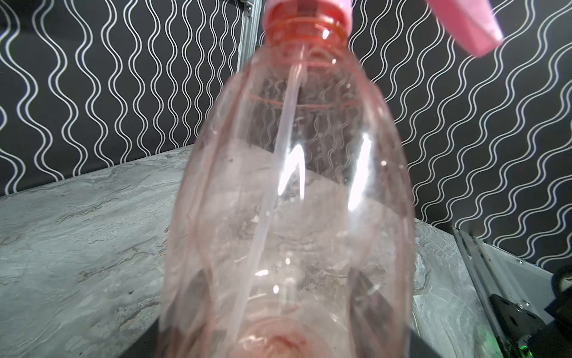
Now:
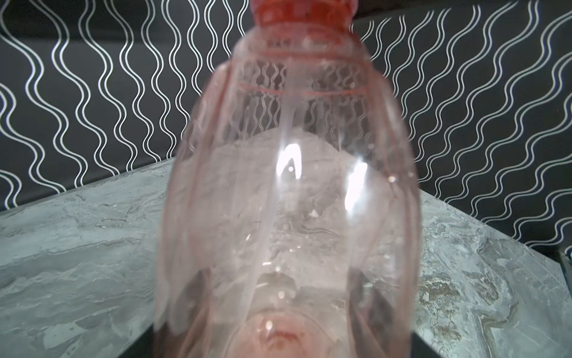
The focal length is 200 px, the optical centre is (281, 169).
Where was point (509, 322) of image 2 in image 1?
[425, 288]
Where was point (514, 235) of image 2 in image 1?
[423, 218]
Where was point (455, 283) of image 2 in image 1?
[384, 263]
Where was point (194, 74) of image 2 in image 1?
[109, 74]
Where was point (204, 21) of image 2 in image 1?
[122, 19]
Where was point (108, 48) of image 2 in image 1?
out of view
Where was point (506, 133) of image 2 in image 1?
[406, 135]
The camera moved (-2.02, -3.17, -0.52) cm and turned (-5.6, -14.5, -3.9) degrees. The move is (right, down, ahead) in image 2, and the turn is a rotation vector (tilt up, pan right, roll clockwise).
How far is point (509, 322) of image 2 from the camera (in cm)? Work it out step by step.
Match in image 1: (425, 288)
Lens distortion: small, but non-square pixels can throw off triangulation
Depth by eye ≈ 29.2 cm
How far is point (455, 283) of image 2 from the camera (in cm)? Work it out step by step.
Match in image 1: (384, 263)
Lens distortion: small, but non-square pixels can throw off triangulation
Depth by eye ≈ 32.7 cm
